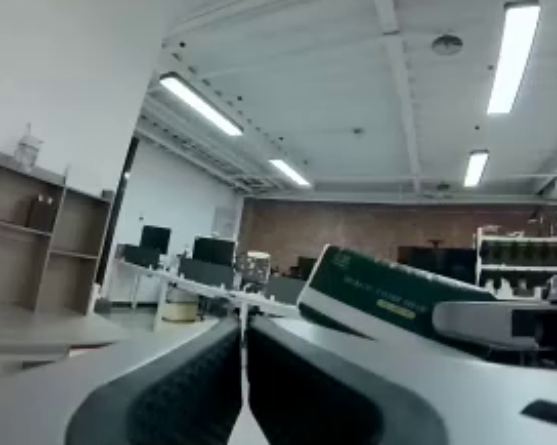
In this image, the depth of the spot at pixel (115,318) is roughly 392.5 cm.
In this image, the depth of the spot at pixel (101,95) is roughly 133.1 cm.
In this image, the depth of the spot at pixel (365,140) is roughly 401.1 cm.
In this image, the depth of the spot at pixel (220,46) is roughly 243.1 cm.
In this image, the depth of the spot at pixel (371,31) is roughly 209.5 cm.
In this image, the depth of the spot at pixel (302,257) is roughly 543.6 cm.
